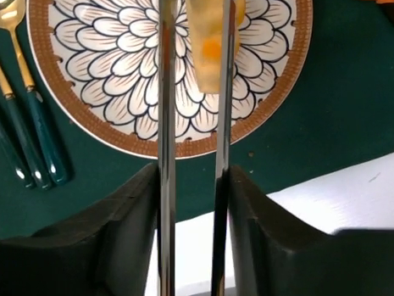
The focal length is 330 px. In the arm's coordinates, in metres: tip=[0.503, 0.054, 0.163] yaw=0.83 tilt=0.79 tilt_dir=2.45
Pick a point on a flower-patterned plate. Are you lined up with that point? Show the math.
Flower-patterned plate: at (97, 37)
Where the gripper would land if lowered vertically: (206, 142)
Error right in the image ~ -0.087 m
Error up in the image ~ 0.082 m
Image right, in the arm's axes = (cos(yaw), sin(yaw)) = (cos(0.83), sin(0.83)) = (0.675, 0.738)
Image up, in the arm's axes = (-sin(yaw), cos(yaw)) = (-0.738, 0.675)
Move = error right * image right + error up * image up = -0.087 * (0.675, 0.738) + 0.082 * (-0.738, 0.675) = (-0.119, -0.009) m
New position = tip + move = (0.503, 0.054) + (-0.119, -0.009) = (0.384, 0.045) m
Distance to move = sqrt((-0.119)**2 + (-0.009)**2) = 0.119 m
Lined up (within 0.02 m)? 0.119 >= 0.02, so no
